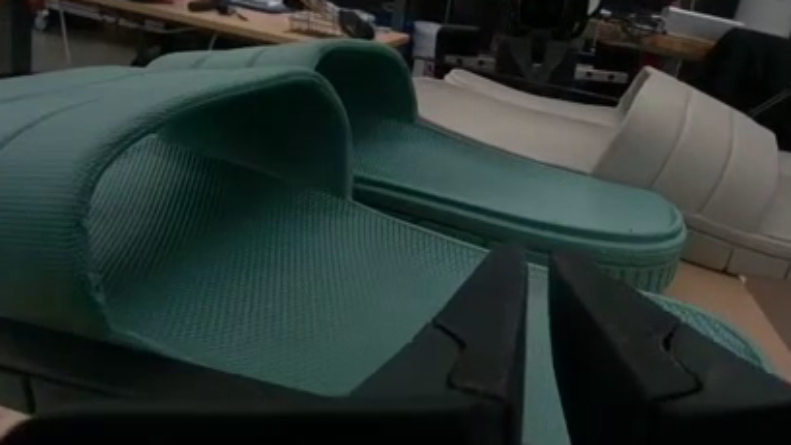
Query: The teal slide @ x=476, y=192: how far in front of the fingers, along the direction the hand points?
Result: Approximately 0.130 m.
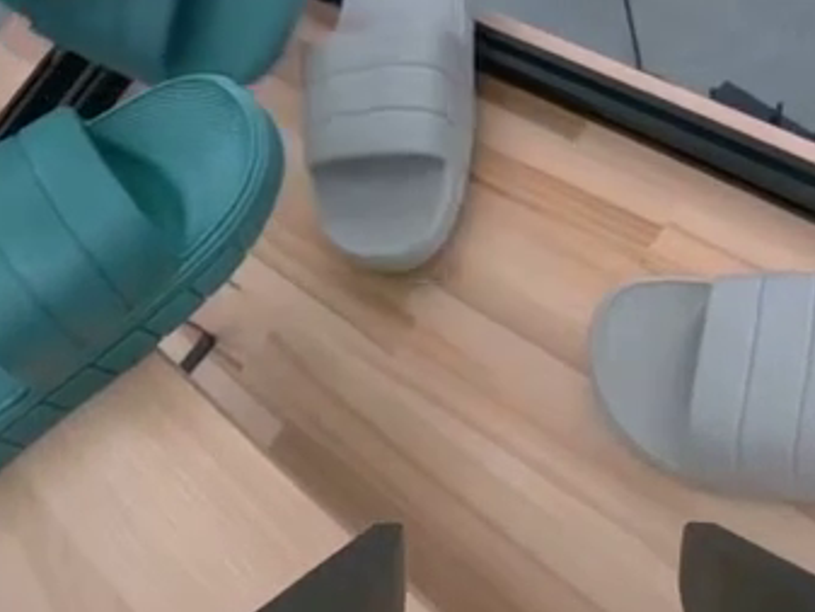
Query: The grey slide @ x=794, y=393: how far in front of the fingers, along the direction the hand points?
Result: Approximately 0.216 m.
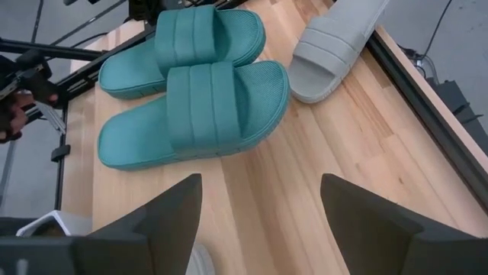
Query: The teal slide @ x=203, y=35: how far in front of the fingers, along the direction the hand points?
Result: Approximately 0.220 m.
